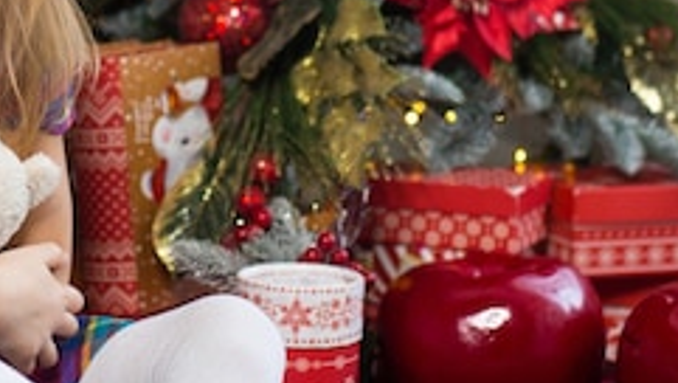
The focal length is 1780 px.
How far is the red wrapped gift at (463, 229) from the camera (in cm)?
180.0
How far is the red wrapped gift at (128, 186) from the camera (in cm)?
166.8
